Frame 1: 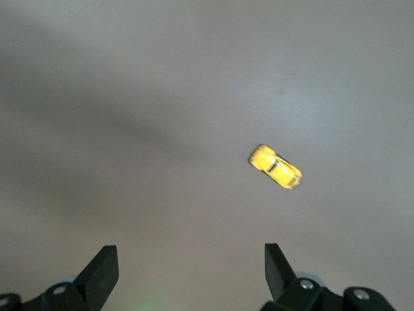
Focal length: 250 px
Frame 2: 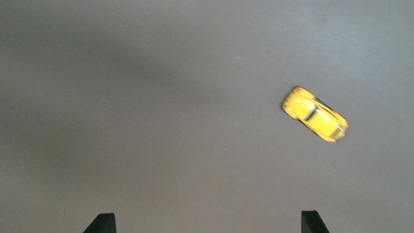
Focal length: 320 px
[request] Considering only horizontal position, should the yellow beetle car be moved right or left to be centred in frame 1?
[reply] left
